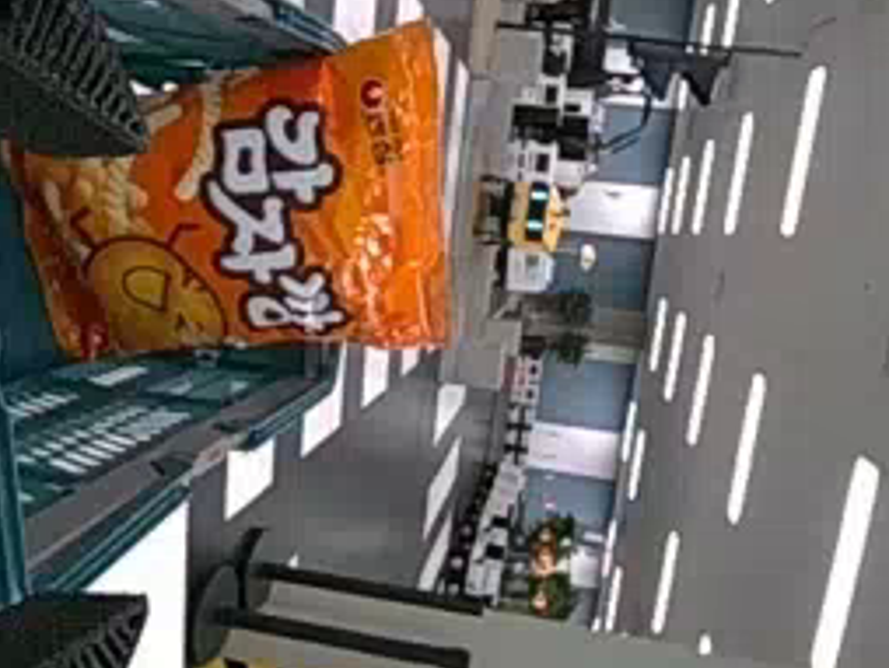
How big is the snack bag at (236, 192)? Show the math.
Actual span ≈ 21.1 cm
Opposite edges: (27, 202), (440, 184)
Apparent span = √((440 - 27)² + (202 - 184)²) = 413 px
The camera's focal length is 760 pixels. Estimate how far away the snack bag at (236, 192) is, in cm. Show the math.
Depth = focal length × actual span / apparent span = 760 × 21.1 / 413 = 38.8 cm
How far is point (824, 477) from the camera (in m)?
4.451
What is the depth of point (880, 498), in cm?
370.1
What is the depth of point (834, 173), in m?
5.050
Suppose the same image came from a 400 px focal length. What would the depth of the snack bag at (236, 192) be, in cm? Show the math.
Depth = focal length × actual span / apparent span = 400 × 21.1 / 413 = 20.4 cm
